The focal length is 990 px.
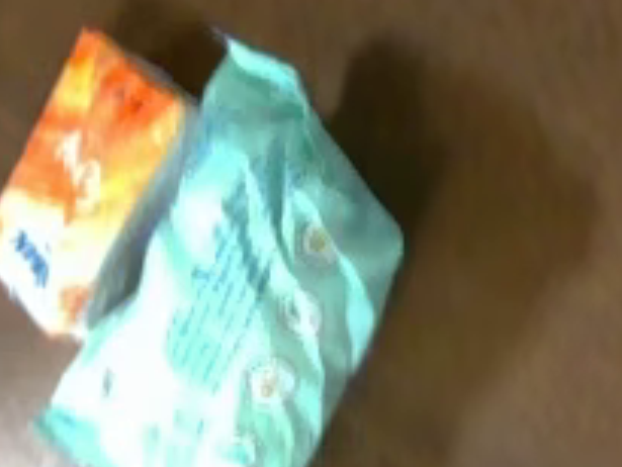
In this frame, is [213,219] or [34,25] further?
[34,25]

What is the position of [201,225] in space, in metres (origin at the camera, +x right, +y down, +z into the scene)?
(-0.025, -0.002, 0.225)

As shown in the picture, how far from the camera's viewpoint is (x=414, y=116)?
0.255 meters

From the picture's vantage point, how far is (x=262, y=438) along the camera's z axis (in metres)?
0.225

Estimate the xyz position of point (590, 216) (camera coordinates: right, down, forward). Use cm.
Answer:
(6.4, -0.4, 22.7)

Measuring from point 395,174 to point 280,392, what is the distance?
0.067m

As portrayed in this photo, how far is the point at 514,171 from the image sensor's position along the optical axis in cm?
23.9

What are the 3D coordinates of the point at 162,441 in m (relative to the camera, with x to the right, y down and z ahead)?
(-0.035, 0.049, 0.236)

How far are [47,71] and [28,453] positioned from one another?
0.409 ft

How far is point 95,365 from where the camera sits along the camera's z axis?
0.252 m

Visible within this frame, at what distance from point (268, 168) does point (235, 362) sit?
44 mm

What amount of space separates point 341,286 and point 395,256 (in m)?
0.015

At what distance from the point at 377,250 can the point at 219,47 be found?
10.3cm

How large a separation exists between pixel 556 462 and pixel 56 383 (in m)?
0.157

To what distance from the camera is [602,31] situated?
0.233 meters

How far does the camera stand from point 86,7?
32.5cm

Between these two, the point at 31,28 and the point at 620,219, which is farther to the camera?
the point at 31,28

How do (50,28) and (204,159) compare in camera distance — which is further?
(50,28)

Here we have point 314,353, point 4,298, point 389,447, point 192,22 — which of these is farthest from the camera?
point 4,298

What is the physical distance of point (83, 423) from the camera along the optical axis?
25.8 cm

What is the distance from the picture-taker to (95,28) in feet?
1.051

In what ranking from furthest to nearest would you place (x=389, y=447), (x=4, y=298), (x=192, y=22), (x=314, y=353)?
(x=4, y=298)
(x=192, y=22)
(x=389, y=447)
(x=314, y=353)

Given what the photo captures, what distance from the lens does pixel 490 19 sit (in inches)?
9.78
